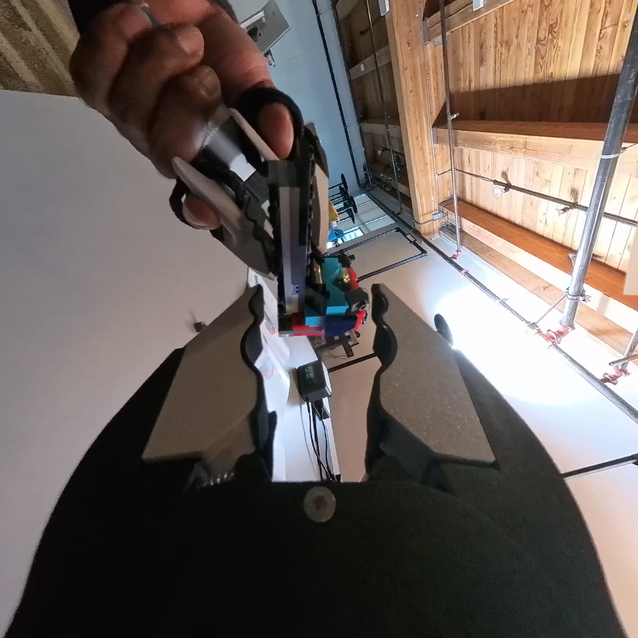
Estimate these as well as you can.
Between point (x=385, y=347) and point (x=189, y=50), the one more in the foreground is point (x=385, y=347).
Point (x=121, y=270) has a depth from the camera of 21.3 centimeters.
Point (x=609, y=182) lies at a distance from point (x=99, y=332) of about 289.6 centimeters.
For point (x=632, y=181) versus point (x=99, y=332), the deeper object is point (x=632, y=181).
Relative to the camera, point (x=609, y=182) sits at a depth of 188.0 centimeters.
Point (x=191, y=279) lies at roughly 31.1 centimeters from the camera.
